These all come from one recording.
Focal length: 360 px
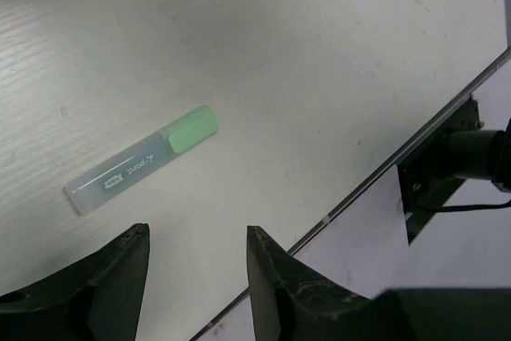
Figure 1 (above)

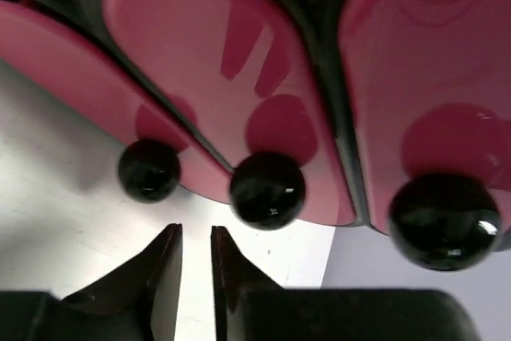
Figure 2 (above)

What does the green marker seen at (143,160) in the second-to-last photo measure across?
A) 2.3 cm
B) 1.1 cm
A
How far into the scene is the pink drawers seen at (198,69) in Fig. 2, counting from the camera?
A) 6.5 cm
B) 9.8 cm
B
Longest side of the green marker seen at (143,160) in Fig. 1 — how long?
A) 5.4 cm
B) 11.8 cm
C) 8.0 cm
B
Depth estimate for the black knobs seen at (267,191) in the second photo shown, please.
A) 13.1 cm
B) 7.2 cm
A
